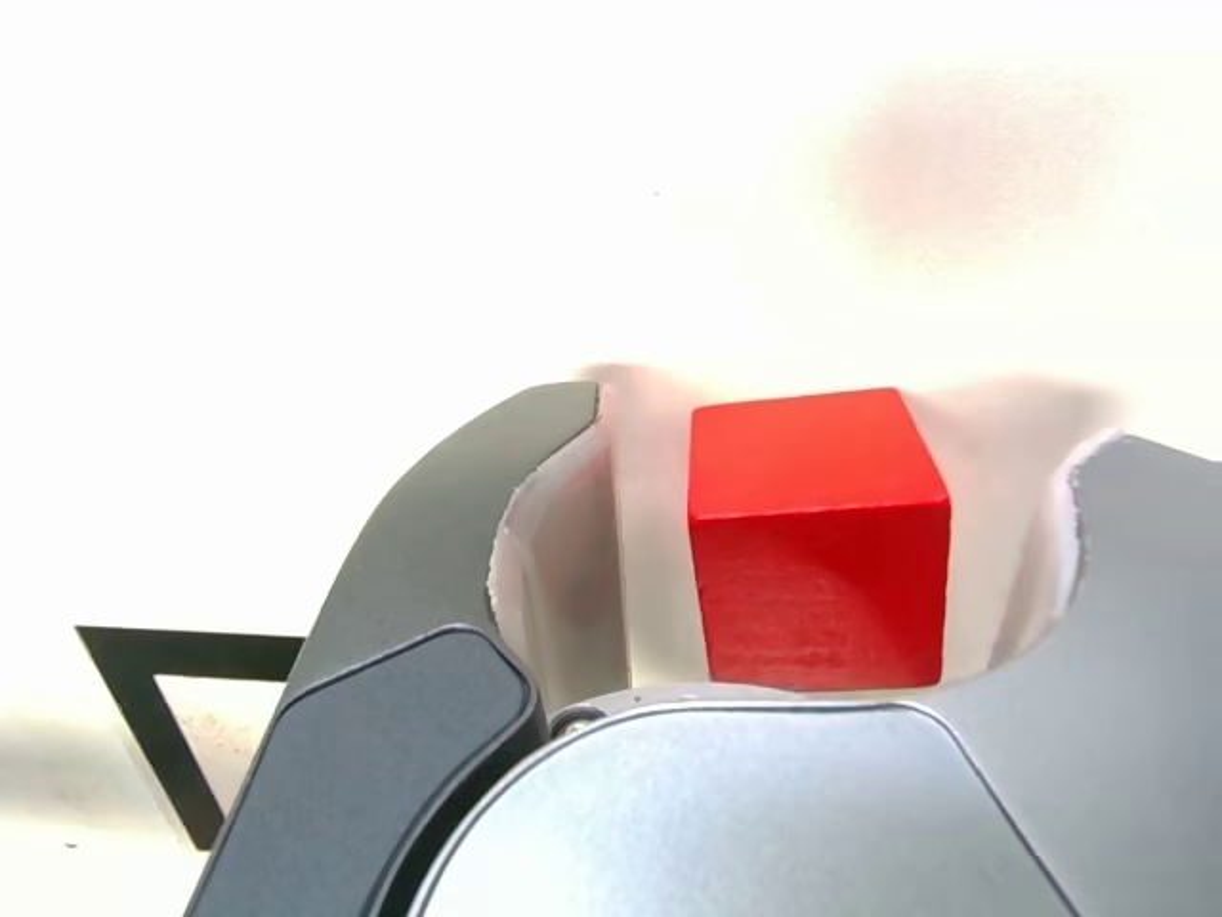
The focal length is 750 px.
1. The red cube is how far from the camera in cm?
11.3cm.
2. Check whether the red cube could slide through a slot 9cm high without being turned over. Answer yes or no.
Yes.
